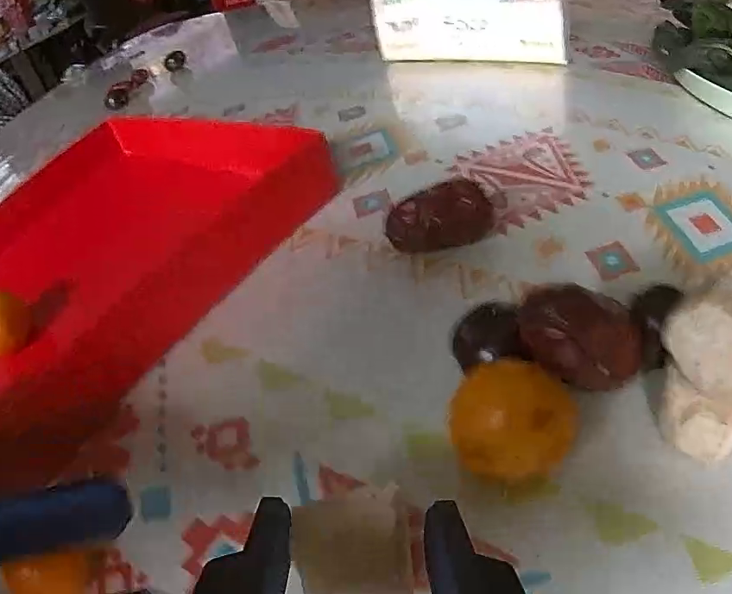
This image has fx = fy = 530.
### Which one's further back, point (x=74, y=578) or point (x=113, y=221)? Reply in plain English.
point (x=113, y=221)

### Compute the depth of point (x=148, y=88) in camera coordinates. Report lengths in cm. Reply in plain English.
Roughly 52.4 centimetres from the viewpoint.

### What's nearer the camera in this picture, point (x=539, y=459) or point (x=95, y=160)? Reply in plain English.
Looks like point (x=539, y=459).

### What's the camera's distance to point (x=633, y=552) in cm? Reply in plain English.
Depth: 11.4 centimetres.

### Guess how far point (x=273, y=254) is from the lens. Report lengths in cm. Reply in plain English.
23.5 centimetres, roughly.

